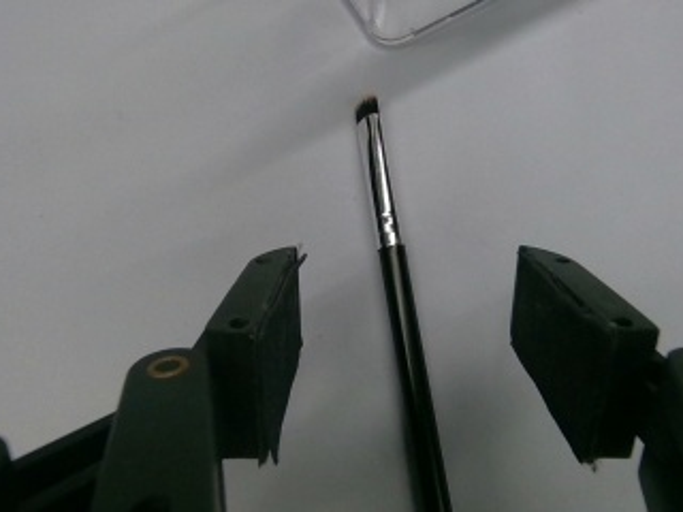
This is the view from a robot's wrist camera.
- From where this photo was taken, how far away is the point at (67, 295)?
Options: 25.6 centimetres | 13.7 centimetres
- 13.7 centimetres
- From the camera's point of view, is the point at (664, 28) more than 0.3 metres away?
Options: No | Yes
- No
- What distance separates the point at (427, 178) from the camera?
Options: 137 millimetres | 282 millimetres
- 137 millimetres
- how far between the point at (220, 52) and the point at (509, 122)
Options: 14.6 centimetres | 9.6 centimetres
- 9.6 centimetres
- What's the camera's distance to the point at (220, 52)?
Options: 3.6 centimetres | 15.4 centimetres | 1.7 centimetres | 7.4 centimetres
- 15.4 centimetres
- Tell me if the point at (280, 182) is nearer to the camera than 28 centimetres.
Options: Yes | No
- Yes
